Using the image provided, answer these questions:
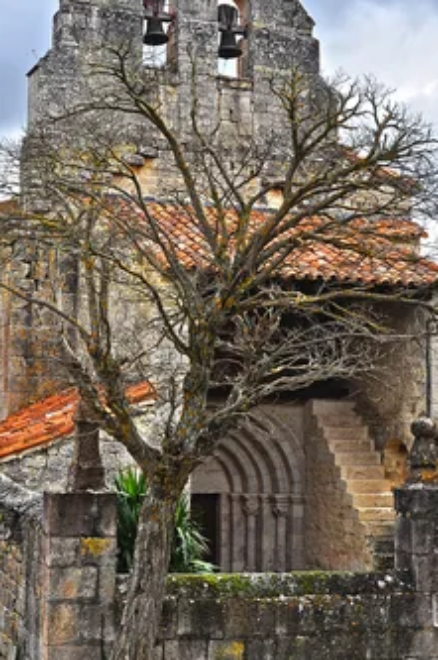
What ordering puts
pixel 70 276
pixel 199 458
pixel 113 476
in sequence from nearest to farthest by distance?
1. pixel 199 458
2. pixel 113 476
3. pixel 70 276

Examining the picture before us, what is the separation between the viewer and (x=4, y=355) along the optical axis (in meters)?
14.6

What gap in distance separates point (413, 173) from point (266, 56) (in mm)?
6423

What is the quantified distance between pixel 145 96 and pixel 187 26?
1459 millimetres

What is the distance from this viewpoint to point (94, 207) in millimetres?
9820

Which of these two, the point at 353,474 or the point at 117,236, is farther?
the point at 353,474

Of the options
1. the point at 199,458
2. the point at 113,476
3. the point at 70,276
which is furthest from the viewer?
the point at 70,276

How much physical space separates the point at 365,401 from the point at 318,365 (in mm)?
6319

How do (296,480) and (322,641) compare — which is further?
(296,480)

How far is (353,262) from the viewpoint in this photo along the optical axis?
45.2 ft

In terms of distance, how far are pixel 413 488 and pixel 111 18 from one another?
844 cm

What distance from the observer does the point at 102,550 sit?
8.79 metres

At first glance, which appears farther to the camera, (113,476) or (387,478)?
(387,478)

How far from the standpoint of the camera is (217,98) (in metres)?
15.8

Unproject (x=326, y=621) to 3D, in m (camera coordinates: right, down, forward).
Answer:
(0.92, 2.52, 9.53)

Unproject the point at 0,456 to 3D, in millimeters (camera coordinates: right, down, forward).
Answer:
(-2328, 1352, 11418)

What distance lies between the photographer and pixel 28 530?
30.6ft

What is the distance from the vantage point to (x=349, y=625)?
963 centimetres

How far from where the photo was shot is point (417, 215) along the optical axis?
11.1 meters

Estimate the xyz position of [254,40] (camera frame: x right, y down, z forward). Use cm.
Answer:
(55, -442, 1617)

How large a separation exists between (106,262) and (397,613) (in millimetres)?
4072

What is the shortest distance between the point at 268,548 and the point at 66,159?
21.2 ft

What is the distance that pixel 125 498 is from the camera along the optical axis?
394 inches
